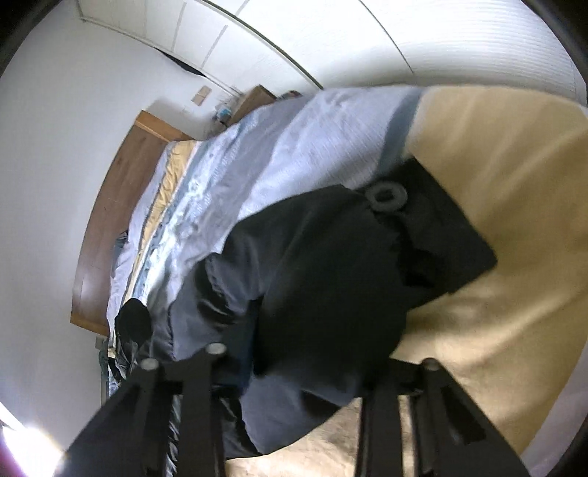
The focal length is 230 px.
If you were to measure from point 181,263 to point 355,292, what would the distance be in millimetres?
386

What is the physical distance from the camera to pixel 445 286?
9.4 centimetres

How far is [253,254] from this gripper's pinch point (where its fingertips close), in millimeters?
40

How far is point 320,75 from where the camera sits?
90.8 cm

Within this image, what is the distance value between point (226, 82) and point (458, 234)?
1843 millimetres

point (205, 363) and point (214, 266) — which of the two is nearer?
point (205, 363)

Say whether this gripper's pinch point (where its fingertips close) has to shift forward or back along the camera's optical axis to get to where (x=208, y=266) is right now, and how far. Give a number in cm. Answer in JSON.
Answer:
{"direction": "forward", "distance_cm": 3.9}

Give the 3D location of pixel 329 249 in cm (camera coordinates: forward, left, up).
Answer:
(10.9, -1.9, -0.1)

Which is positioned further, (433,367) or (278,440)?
(278,440)

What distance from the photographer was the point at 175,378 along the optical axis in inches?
2.42

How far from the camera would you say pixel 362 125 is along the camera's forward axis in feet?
0.636

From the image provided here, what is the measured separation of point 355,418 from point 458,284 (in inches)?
3.57

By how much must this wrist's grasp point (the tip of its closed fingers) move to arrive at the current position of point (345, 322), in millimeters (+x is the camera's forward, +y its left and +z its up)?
(-39, -22, 4)

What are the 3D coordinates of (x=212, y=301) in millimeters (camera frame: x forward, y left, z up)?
(151, 56, -39)

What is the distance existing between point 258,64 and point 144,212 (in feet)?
3.651

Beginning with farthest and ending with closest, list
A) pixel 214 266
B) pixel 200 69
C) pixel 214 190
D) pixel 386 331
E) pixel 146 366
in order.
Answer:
pixel 200 69 → pixel 214 190 → pixel 214 266 → pixel 386 331 → pixel 146 366

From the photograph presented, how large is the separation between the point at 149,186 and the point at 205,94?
0.844 metres

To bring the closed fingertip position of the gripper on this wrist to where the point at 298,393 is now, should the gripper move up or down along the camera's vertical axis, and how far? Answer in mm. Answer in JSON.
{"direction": "down", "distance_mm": 30}

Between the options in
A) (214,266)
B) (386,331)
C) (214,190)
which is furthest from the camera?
(214,190)

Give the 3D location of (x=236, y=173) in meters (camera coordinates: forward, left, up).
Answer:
(0.369, 0.095, 0.128)

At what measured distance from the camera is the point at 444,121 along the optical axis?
0.125 m

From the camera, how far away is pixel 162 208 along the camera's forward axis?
1.117 meters

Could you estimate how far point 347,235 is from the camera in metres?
0.110

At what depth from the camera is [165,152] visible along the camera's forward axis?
1.162 metres

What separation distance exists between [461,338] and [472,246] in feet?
0.154

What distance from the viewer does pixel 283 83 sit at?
1102mm

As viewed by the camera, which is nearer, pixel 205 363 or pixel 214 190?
pixel 205 363
